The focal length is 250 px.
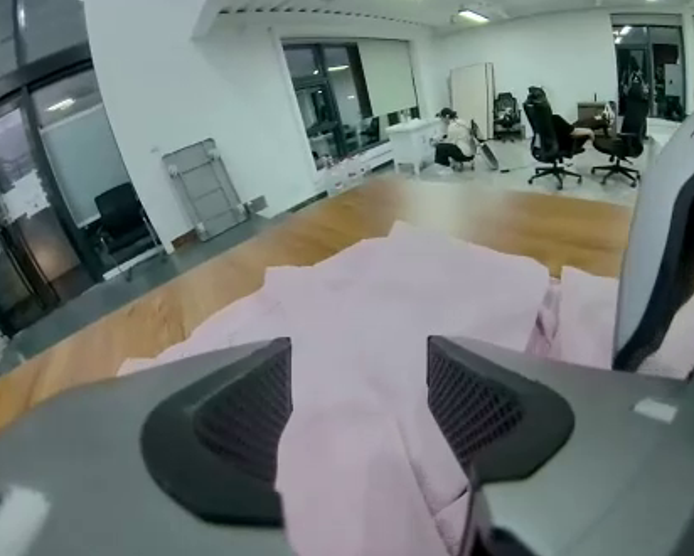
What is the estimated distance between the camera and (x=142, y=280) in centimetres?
239.2

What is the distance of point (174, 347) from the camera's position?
274 millimetres

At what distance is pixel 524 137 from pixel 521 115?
0.50m

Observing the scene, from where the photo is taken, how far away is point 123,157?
81.64 inches

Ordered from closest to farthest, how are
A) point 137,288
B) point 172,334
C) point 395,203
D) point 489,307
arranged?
point 489,307, point 172,334, point 395,203, point 137,288

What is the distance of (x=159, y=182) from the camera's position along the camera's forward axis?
2.42m

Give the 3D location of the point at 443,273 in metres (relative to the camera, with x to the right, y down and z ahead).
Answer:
(0.102, -0.002, 0.260)

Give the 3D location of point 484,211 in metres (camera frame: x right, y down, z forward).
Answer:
(0.217, -0.097, 0.358)

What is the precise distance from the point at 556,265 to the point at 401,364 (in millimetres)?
203

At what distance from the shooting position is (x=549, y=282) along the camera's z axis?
0.21 meters

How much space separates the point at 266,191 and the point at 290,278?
3.38 m

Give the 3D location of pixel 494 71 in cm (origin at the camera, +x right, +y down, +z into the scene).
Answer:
(336.1, -444.9, 393.8)

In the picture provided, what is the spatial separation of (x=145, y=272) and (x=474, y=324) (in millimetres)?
3353

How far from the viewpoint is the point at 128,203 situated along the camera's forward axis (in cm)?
234.6

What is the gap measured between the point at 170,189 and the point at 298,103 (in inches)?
94.30

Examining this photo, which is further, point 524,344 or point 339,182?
point 339,182

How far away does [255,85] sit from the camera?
262.8 cm

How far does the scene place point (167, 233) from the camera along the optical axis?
8.784ft

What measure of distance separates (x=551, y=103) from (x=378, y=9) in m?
4.04

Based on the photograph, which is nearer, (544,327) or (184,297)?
(544,327)

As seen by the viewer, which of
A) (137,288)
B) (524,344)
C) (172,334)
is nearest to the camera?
(524,344)

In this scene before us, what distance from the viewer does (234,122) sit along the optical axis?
2.68 meters

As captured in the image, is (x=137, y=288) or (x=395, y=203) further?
(x=137, y=288)
